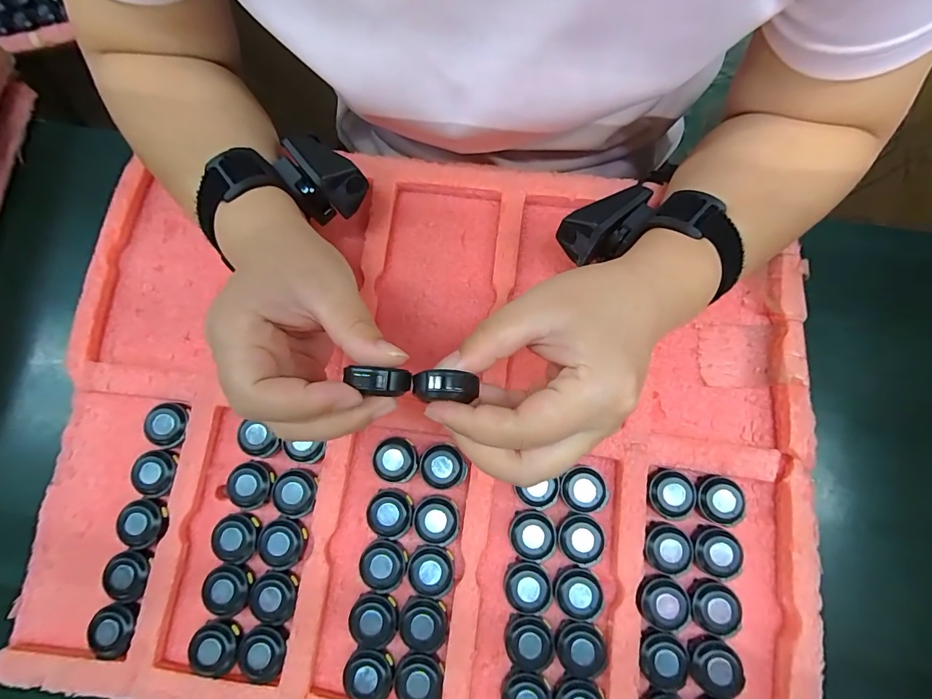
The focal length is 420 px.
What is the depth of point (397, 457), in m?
0.276
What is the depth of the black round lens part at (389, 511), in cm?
27.7
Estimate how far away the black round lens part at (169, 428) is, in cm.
29.1
